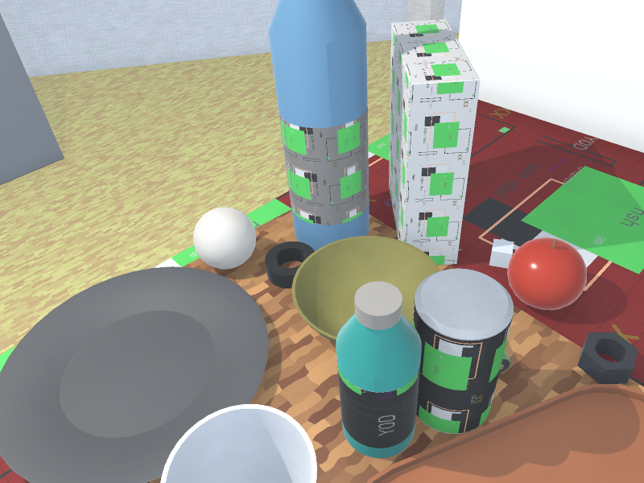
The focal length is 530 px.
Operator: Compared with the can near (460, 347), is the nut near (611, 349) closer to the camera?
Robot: No
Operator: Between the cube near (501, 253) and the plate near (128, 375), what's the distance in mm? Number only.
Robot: 381
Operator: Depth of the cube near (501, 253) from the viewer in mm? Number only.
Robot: 545
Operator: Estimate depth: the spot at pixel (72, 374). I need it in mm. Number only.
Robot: 480
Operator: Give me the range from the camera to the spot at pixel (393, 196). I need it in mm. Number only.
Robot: 629
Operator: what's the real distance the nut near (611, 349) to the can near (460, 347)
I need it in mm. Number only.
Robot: 196
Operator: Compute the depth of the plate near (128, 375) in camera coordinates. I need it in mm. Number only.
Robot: 475
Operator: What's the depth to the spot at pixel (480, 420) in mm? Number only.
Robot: 409
